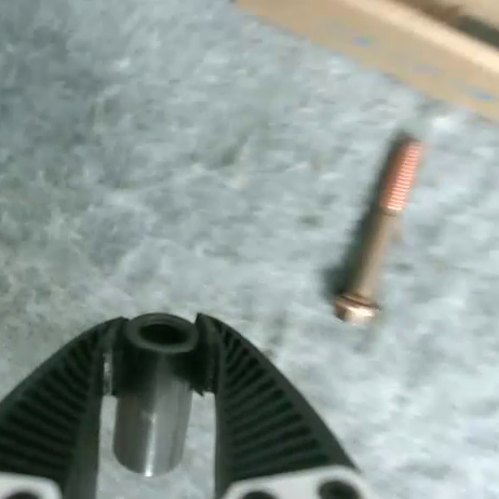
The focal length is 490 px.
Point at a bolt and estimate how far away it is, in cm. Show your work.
Pixel: (355, 307)
Endpoints: (350, 322), (419, 142)
Size in the image = sqrt((419 - 350)^2 + (322 - 142)^2) = 193 px
Actual size: about 7.4 cm
Depth = focal length * actual size / size in the image = 490 * 7.4 / 193 = 18.8 cm
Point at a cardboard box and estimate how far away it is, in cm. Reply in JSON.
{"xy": [442, 35], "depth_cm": 13.5}
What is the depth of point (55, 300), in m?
0.22
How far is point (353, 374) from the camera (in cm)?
21.2
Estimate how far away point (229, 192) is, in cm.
20.0
